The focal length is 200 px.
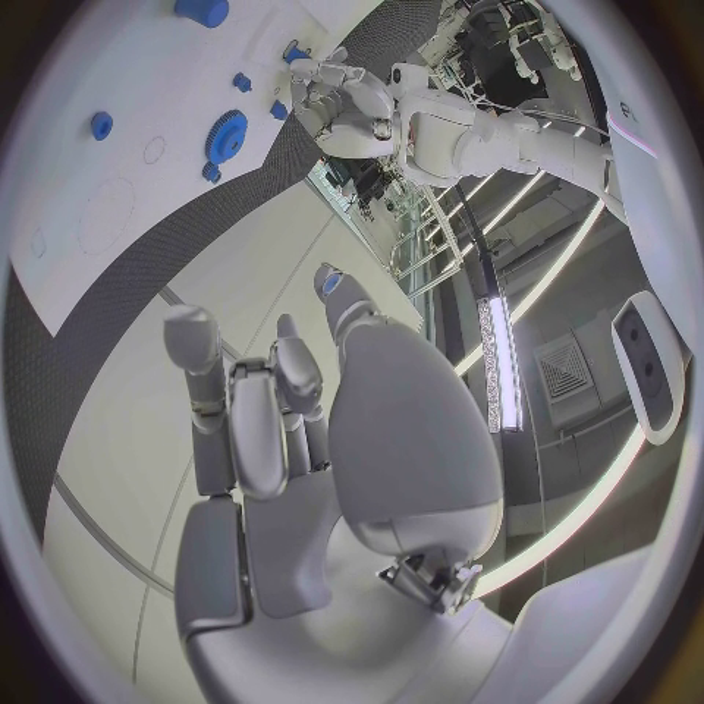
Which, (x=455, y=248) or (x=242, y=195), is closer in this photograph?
(x=242, y=195)

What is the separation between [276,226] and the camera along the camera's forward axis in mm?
1066

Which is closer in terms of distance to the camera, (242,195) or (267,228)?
(242,195)

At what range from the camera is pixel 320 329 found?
1290 mm

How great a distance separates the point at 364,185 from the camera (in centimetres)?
164.7

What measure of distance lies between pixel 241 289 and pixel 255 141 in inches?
36.31

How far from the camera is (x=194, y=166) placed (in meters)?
0.147

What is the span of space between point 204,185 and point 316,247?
109.3 centimetres

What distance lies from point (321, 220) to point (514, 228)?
3.388 meters

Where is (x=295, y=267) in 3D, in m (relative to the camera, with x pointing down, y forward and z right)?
(-0.430, 1.199, -0.319)

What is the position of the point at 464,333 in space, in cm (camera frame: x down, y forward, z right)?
(-21.3, 258.4, 172.1)

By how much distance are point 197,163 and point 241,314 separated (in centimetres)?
99.6

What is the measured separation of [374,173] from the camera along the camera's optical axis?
1.596 meters

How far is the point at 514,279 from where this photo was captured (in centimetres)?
229.3

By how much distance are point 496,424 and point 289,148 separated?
2.540 ft

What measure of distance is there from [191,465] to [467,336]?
3.156 meters

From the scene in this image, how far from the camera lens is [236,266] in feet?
3.186

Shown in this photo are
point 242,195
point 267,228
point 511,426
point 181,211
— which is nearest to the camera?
point 181,211

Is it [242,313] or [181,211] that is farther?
[242,313]

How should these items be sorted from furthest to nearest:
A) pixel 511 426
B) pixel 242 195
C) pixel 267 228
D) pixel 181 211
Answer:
1. pixel 267 228
2. pixel 511 426
3. pixel 242 195
4. pixel 181 211

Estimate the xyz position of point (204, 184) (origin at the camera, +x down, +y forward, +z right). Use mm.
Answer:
(-177, 187, -186)

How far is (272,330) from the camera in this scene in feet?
3.931

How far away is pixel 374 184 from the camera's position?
163.7cm
